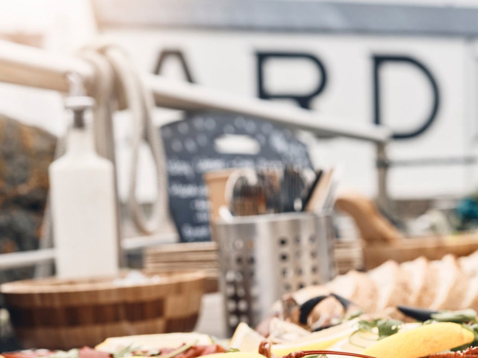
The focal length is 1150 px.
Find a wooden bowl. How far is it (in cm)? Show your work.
Pixel: (99, 308)
Edge pixels: (11, 315), (201, 300)
Apparent span = sqrt((201 - 11)**2 + (315 - 300)**2) = 191 px
True span ~ 20.0 cm
Distance from the camera = focal length * true span / apparent span = 1150 * 20.0 / 191 = 120.4 cm
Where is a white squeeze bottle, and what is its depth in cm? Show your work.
Pixel: (83, 201)
Edge pixels: (77, 95), (88, 275)
Apparent span = sqrt((88 - 77)**2 + (275 - 95)**2) = 180 px
True span ~ 22.0 cm
Distance from the camera = focal length * true span / apparent span = 1150 * 22.0 / 180 = 140.6 cm
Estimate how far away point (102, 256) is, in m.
1.42
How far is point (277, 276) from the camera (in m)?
1.32
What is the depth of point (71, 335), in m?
1.21
